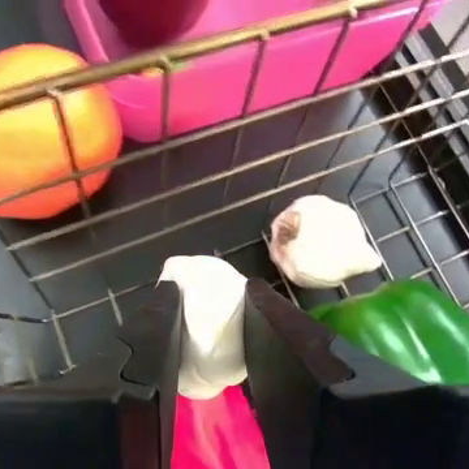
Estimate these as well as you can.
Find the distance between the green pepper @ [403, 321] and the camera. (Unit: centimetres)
about 15.2 cm
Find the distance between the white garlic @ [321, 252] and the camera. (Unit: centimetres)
about 19.0 cm
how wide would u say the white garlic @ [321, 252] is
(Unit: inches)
about 1.6 in
